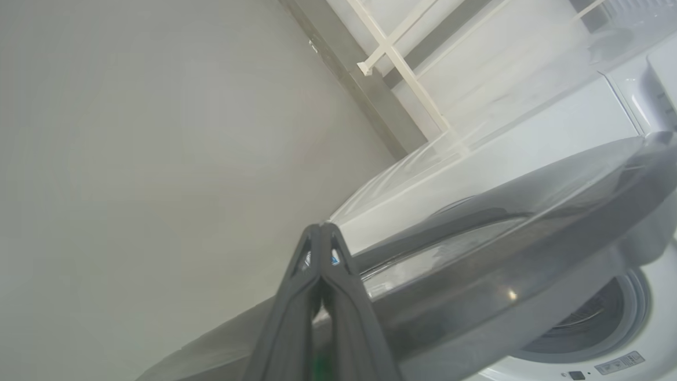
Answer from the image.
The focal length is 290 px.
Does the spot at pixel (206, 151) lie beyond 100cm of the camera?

No

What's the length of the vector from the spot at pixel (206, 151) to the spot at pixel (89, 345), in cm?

Looks like 44.2cm.

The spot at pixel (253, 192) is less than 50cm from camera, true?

No

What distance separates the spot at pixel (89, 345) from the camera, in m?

It's 0.441m away.

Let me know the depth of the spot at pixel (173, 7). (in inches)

31.5in, roughly.

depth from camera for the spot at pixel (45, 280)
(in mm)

It's about 434mm away.

